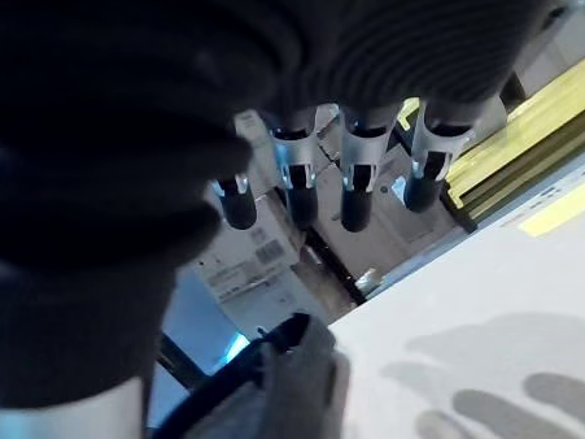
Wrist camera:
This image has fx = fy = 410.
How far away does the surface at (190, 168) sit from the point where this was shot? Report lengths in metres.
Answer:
0.068 metres.
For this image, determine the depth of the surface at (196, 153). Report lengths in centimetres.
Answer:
6.9 centimetres.
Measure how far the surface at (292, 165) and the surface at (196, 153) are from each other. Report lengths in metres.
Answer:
0.126 metres.
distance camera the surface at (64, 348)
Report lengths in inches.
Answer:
2.4 inches.
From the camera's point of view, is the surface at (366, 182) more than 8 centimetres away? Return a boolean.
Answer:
True
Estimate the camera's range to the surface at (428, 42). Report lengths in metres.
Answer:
0.091 metres.
